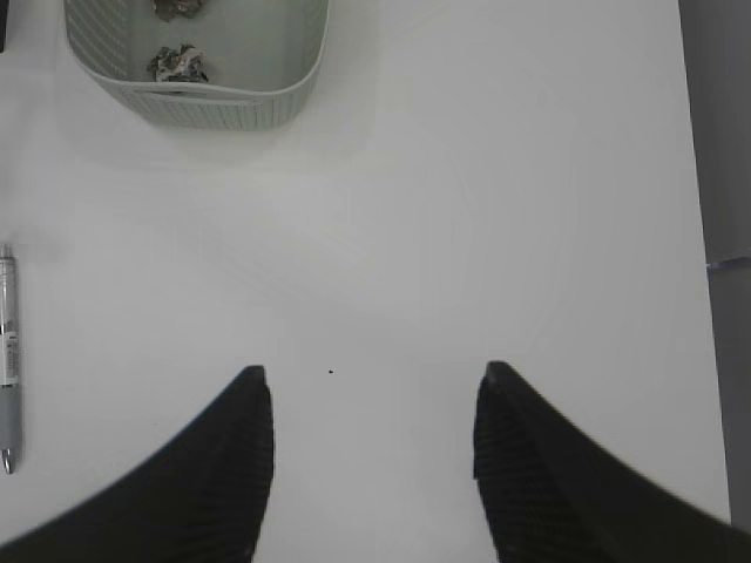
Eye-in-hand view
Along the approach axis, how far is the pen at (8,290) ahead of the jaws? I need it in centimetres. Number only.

24.9

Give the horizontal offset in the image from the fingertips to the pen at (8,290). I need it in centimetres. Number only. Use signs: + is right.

-23.7

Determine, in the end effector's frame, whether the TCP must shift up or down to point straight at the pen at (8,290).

down

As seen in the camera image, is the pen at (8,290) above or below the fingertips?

above

